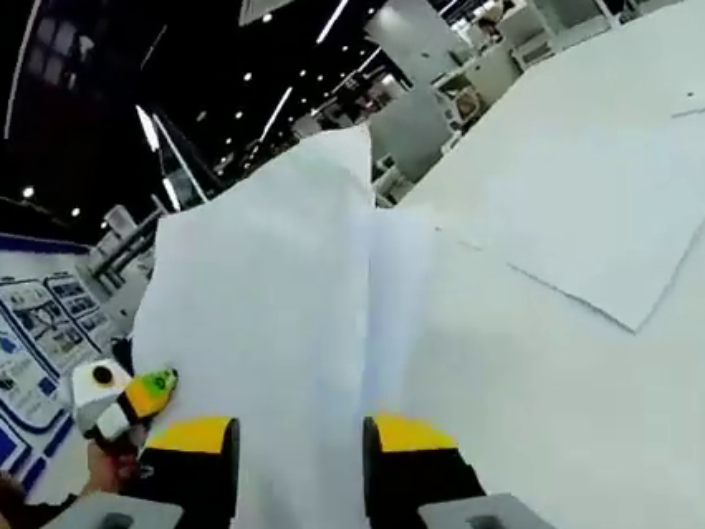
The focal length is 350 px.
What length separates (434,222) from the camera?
0.405m

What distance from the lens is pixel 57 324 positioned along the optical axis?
2.182 metres

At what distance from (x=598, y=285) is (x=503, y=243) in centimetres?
11.0

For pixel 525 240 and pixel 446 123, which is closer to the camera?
pixel 525 240

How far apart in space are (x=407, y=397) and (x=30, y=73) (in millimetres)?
941

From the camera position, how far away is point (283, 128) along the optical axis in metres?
5.330

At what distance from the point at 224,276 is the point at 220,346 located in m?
0.050

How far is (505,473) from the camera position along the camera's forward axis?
11.6 cm

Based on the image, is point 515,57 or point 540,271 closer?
point 540,271

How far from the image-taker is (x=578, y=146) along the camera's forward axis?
28.7 centimetres

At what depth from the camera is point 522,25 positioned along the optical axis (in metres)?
2.404

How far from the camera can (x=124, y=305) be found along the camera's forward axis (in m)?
3.570

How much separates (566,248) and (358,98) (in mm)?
5016

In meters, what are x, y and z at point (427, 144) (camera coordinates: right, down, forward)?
(0.438, -0.667, 1.850)

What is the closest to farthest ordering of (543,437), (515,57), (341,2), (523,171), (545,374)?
1. (543,437)
2. (545,374)
3. (523,171)
4. (515,57)
5. (341,2)

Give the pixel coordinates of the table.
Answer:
(697,407)

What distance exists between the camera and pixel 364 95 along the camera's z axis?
4.642m

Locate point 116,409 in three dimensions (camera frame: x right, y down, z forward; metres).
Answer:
(-0.181, 0.117, 0.211)
